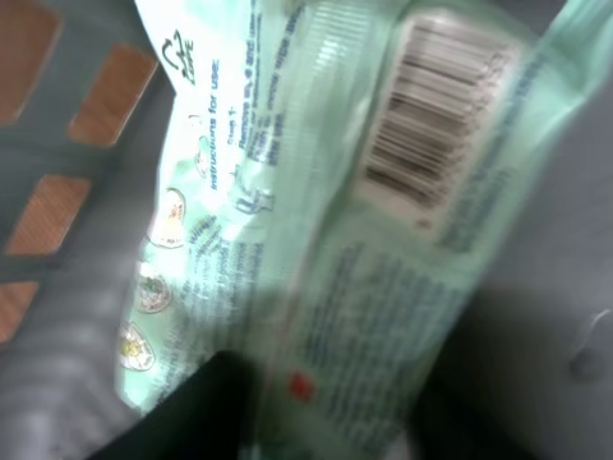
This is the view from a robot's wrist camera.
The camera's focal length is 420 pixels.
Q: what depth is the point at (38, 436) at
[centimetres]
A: That's 15.2 centimetres.
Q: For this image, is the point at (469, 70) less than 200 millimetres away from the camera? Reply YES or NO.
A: YES
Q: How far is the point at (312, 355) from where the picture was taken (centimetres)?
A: Close to 7.9 centimetres.
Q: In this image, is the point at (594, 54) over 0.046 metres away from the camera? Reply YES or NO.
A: YES
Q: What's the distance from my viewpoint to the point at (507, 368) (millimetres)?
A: I'd say 91 millimetres.
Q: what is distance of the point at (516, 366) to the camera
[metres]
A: 0.090 metres.
